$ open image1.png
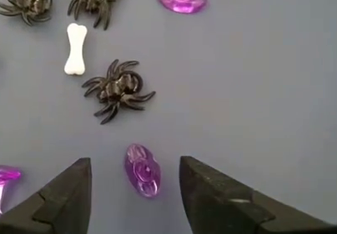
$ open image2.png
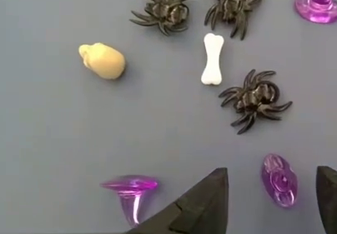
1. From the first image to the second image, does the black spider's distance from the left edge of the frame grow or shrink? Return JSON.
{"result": "grow"}
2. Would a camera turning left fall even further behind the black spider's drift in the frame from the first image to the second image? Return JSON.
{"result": "yes"}
